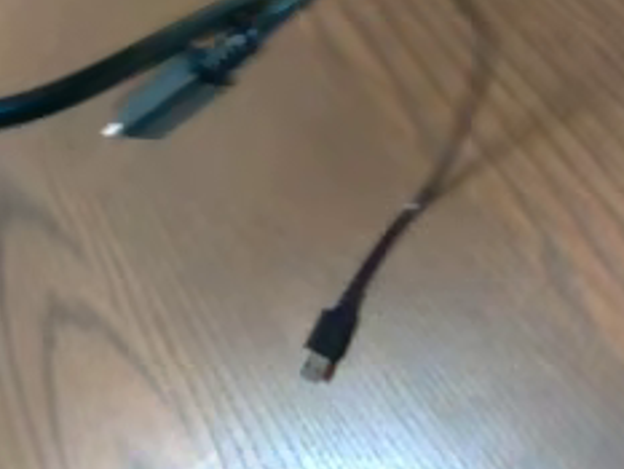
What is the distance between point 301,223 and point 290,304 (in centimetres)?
4.0

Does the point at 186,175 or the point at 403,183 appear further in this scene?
the point at 186,175

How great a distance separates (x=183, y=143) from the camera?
19.28 inches

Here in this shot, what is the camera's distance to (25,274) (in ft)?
1.720

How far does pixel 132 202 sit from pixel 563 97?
24.5 centimetres

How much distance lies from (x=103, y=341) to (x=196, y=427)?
8.0 cm

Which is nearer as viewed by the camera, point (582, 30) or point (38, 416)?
point (582, 30)

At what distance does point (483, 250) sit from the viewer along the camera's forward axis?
392mm

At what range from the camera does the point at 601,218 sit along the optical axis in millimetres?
371

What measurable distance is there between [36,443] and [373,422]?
20.4cm

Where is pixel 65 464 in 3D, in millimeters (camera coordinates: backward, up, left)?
(-475, -122, 132)

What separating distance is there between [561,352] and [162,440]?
8.04 inches

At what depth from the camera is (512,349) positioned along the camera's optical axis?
0.376 meters

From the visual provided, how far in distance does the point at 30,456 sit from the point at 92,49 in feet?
0.813

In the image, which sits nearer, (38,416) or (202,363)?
(202,363)

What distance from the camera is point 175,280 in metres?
0.469

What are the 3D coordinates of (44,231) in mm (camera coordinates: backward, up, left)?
(-525, 2, 162)

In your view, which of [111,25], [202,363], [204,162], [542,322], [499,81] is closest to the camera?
[542,322]

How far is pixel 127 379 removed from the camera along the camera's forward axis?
46.8cm

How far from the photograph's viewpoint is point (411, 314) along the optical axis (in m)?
0.401

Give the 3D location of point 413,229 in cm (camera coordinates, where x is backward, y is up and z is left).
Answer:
(-41.0, 0.3, -4.7)

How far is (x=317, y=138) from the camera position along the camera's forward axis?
1.469 ft

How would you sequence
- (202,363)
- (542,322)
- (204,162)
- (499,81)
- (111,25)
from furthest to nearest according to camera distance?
(111,25) > (204,162) > (202,363) > (499,81) > (542,322)
